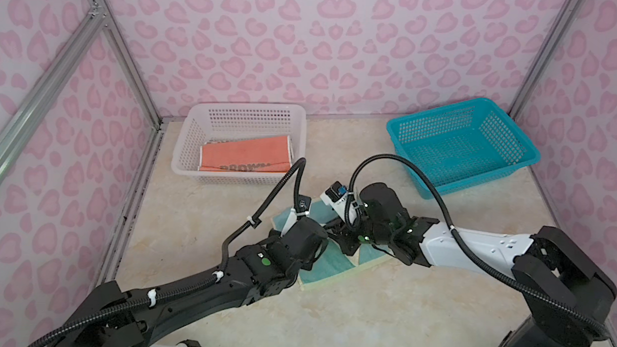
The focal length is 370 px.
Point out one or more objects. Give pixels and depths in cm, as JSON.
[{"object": "aluminium frame diagonal bar", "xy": [93, 19], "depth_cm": 90.8}]
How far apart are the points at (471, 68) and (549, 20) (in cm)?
22.5
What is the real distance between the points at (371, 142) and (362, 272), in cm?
42.4
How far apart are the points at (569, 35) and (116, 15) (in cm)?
120.1
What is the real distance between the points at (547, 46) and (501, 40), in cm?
12.2
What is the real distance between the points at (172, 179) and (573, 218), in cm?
111.4
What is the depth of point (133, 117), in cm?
114.9
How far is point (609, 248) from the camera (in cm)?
87.8
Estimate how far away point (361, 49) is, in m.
1.08
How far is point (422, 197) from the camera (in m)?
1.05
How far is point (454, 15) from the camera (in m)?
1.00
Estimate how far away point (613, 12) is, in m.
0.86
